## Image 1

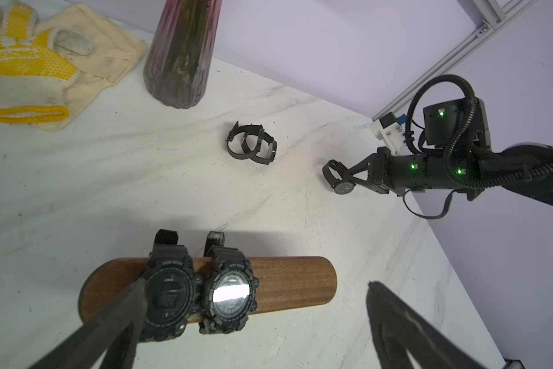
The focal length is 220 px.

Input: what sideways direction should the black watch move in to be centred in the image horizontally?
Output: Right.
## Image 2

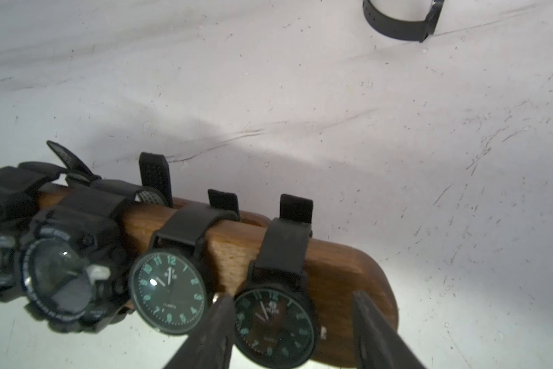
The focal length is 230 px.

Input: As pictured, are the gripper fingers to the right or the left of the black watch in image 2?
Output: Right.
